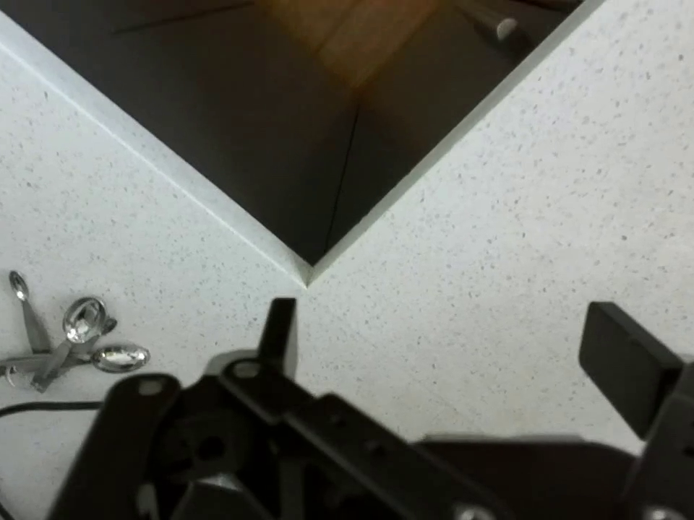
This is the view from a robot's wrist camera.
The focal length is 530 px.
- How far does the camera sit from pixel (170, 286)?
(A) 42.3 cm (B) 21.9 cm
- (A)
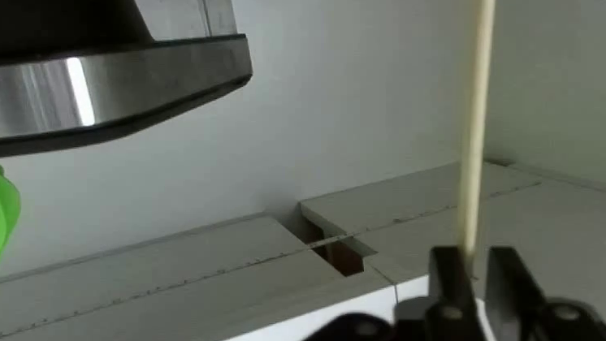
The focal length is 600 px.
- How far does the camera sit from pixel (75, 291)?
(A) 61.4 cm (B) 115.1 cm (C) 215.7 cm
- (A)
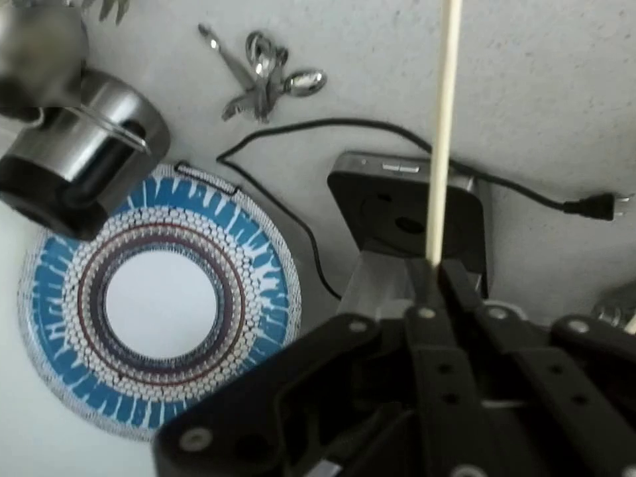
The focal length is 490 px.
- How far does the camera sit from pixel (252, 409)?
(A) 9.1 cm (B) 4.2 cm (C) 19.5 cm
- (A)
